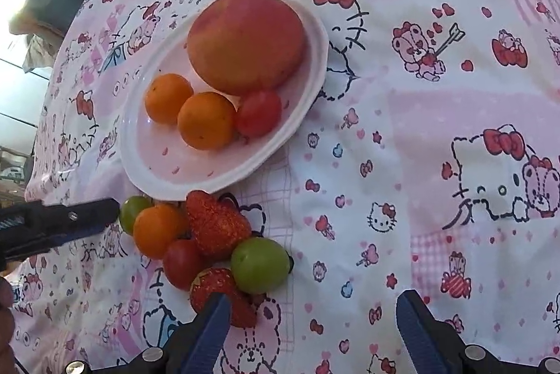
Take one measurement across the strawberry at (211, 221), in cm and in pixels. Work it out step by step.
Physical span ≈ 3.0 cm
Endpoints: (193, 240), (228, 205)
Apparent span = √((228 − 193)² + (240 − 205)²) = 49 px
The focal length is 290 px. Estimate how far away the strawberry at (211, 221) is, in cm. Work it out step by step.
Depth = focal length × physical span ÷ apparent span = 290 × 3.0 ÷ 49 = 17.8 cm
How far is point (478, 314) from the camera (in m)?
0.12
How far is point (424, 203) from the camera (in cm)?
14.3
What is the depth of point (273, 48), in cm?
16.1
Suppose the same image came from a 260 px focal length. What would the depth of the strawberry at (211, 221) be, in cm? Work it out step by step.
Depth = focal length × physical span ÷ apparent span = 260 × 3.0 ÷ 49 = 15.9 cm
